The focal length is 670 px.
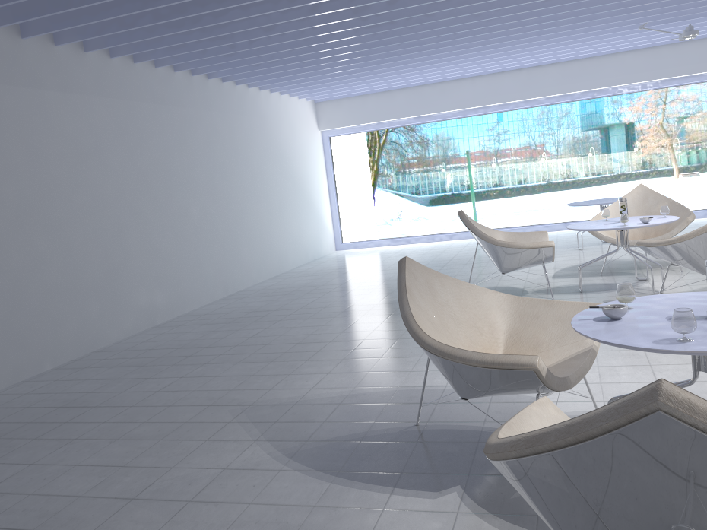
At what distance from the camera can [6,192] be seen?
471 cm

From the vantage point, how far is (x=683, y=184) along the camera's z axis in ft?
36.6

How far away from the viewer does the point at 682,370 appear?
131 inches

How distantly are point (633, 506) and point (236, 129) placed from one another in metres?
7.58

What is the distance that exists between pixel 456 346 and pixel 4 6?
3.92 meters

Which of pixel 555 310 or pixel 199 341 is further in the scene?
pixel 199 341

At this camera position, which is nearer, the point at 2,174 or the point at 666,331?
the point at 666,331

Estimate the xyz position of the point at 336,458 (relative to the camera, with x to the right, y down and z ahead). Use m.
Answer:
(-0.07, 0.79, 2.75)

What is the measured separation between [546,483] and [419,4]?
16.0 feet

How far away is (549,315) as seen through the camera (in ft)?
9.74

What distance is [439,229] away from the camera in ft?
40.8

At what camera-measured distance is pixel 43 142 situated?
16.7 feet

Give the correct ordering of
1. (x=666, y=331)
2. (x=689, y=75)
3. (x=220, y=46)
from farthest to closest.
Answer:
(x=689, y=75), (x=220, y=46), (x=666, y=331)

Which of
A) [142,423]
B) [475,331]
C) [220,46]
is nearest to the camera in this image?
[475,331]

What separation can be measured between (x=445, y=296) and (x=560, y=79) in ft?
25.8

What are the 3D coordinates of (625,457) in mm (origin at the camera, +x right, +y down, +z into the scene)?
(428, 303, 1075)

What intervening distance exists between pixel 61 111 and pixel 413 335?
406 centimetres

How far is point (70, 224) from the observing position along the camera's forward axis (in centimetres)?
530

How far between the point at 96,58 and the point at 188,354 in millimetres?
2766

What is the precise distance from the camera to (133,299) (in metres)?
6.00

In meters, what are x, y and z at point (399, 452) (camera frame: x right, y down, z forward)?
(0.19, 0.76, 2.74)

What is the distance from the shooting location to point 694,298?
2.48m

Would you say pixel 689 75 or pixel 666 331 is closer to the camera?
pixel 666 331
